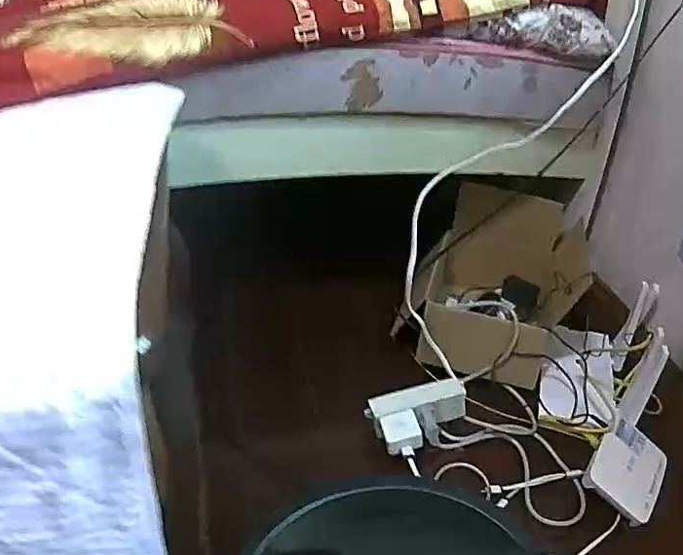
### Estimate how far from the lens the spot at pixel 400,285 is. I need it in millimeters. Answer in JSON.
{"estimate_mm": 1131}

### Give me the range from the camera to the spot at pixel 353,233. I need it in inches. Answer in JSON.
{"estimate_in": 51.1}

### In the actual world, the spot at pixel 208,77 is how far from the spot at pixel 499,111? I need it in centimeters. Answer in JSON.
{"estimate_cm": 43.7}

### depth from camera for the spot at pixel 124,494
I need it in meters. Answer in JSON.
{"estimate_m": 0.305}

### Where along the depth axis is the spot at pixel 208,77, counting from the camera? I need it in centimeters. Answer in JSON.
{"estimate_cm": 75.9}

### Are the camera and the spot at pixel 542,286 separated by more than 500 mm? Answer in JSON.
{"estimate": true}

